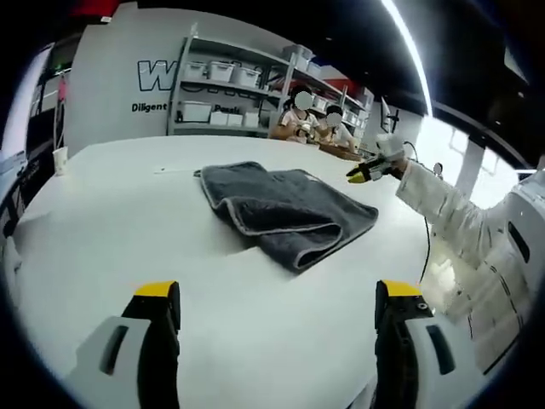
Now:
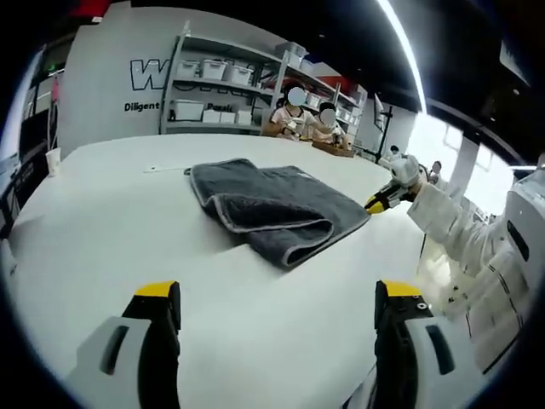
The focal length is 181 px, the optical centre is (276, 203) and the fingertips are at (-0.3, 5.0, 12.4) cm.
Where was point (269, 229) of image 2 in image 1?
[280, 232]
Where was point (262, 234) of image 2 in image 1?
[273, 237]
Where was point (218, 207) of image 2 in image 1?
[231, 210]
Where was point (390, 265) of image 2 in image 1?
[396, 269]
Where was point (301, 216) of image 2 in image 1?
[311, 219]
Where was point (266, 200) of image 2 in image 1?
[278, 204]
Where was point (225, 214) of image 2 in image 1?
[238, 217]
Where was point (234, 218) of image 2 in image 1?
[247, 221]
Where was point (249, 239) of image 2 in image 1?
[260, 242]
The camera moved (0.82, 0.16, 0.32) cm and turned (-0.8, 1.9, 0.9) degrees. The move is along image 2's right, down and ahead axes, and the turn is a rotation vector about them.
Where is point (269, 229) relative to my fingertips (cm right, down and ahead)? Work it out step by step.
Same point in image 1: (280, 232)
Lens distortion: small
With the camera's turn undone = (280, 232) rotated by (0.8, -1.9, -0.9) degrees = (274, 229)
Parallax in x = 274 − 269 = 5 px, too small to triangulate
Depth ≈ 27.3 cm
Right of the camera = (x − centre x) × depth ÷ focal length = (269 − 276) × 27.3 ÷ 181 = -1.1 cm
Down from the camera = (y − centre y) × depth ÷ focal length = (229 − 203) × 27.3 ÷ 181 = 3.9 cm
Offset = (right, down, depth) − fingertips = (-1.1, 3.9, 27.3) − (-0.3, 5.0, 12.4) = (-0.8, -1.1, 14.9) cm
Would closing now pinch that exact spot? no
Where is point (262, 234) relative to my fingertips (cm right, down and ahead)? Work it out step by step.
Same point in image 1: (273, 237)
Lens distortion: small
With the camera's turn undone = (273, 237) rotated by (0.8, -1.9, -0.9) degrees = (268, 235)
Parallax in x = 268 − 262 = 6 px, too small to triangulate
Depth ≈ 25.9 cm
Right of the camera = (x − centre x) × depth ÷ focal length = (262 − 276) × 25.9 ÷ 181 = -2.0 cm
Down from the camera = (y − centre y) × depth ÷ focal length = (234 − 203) × 25.9 ÷ 181 = 4.4 cm
Offset = (right, down, depth) − fingertips = (-2.0, 4.4, 25.9) − (-0.3, 5.0, 12.4) = (-1.7, -0.6, 13.5) cm
Would closing now pinch that exact spot? no
